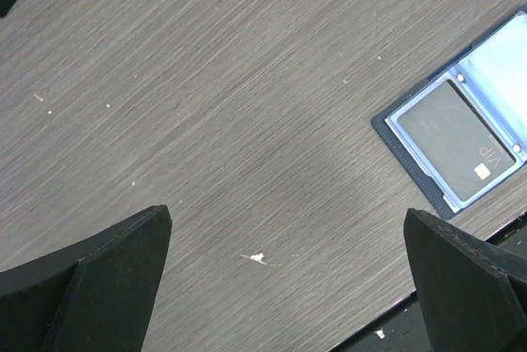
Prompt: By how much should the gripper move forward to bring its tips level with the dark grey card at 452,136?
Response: 14.2 centimeters

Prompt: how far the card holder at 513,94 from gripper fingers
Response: 25.5 centimeters

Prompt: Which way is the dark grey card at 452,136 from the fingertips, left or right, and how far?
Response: 13.0 centimeters right

